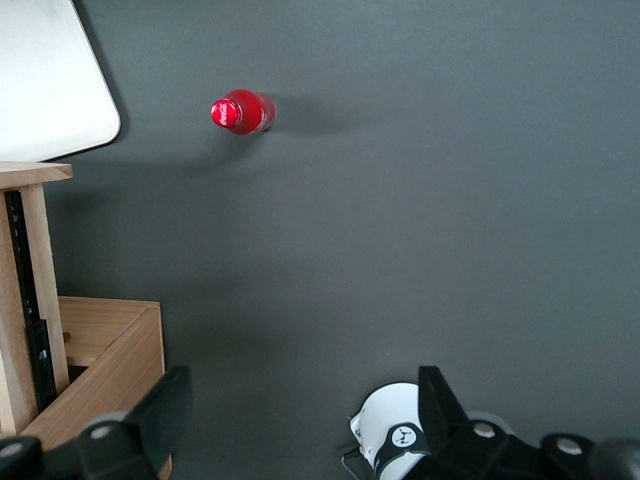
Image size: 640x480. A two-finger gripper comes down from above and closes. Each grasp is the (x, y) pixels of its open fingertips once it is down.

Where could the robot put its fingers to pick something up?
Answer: [[224, 142], [248, 87]]

